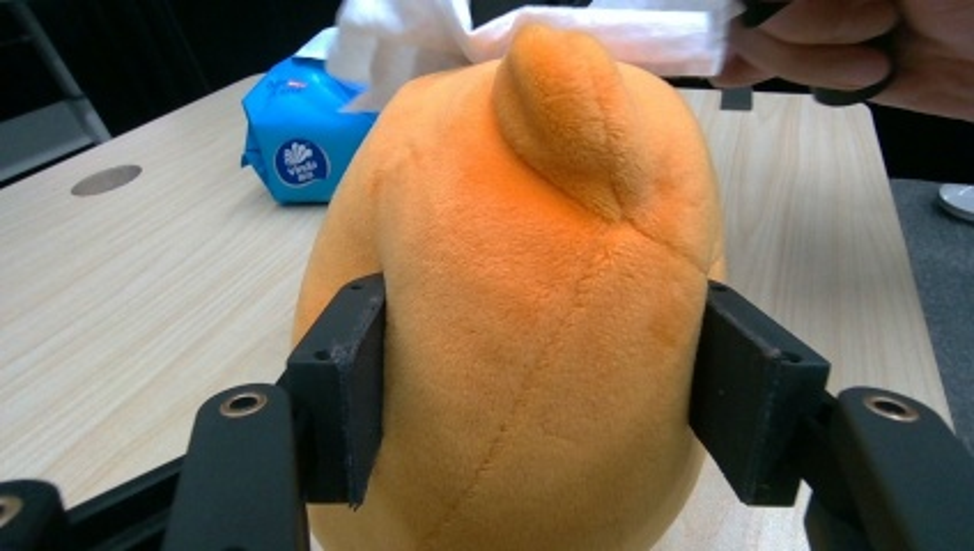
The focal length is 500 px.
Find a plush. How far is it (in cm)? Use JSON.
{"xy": [524, 203], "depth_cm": 7.7}
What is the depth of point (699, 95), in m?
0.390
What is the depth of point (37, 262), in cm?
30.2
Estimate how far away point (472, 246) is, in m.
0.076
